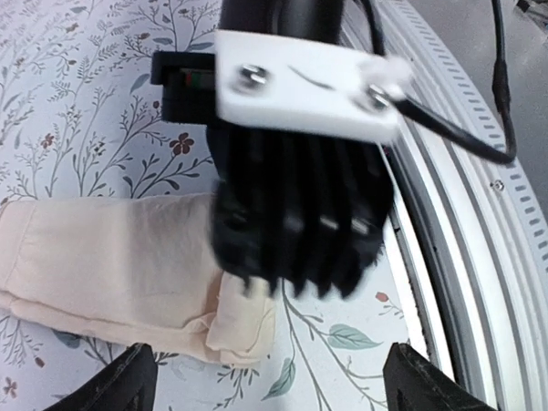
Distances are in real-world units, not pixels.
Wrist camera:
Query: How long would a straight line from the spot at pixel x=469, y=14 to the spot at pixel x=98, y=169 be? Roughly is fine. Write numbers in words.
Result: five hundred twenty millimetres
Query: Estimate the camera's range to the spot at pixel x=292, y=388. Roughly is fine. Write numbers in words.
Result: one hundred fifty-three millimetres
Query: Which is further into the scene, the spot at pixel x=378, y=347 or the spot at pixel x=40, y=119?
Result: the spot at pixel x=40, y=119
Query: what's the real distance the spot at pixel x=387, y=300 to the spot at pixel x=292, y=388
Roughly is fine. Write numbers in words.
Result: seventy-eight millimetres
